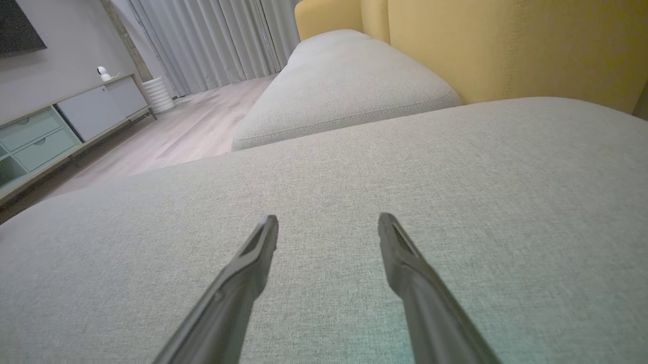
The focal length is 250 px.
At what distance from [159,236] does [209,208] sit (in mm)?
54

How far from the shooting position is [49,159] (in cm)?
166.1

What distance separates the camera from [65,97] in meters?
1.768

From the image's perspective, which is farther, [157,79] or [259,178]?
[157,79]

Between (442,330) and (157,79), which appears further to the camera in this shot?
(157,79)

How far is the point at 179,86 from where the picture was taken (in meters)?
3.531

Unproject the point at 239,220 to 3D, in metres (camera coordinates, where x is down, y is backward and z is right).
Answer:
(0.017, -0.237, -0.081)

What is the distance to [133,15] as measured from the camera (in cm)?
302.2

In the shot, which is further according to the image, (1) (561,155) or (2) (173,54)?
(2) (173,54)

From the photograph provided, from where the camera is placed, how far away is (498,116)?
1.025 ft

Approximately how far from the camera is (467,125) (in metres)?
0.305

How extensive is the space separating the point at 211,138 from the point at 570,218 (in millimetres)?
1892

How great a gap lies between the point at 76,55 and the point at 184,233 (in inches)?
129.47

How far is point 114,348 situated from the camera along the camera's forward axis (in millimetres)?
165

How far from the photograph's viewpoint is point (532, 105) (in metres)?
0.331

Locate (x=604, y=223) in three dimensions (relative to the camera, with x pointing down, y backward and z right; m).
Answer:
(0.014, -0.159, 0.188)

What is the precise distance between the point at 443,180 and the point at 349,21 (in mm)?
2693
